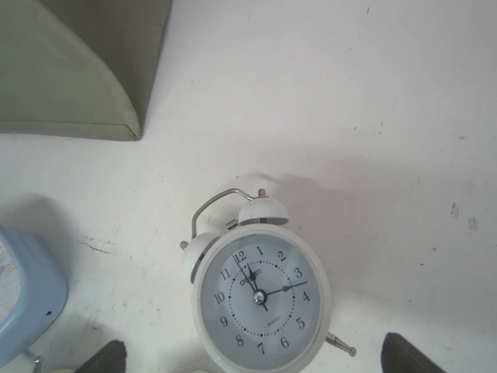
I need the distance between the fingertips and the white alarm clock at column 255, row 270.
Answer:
0.050m.
